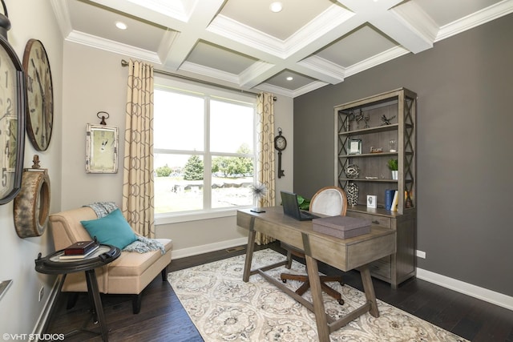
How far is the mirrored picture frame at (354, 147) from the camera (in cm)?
339.8
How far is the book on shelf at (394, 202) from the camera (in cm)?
277.9
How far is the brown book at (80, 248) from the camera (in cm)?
165.5
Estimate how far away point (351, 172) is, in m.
3.40
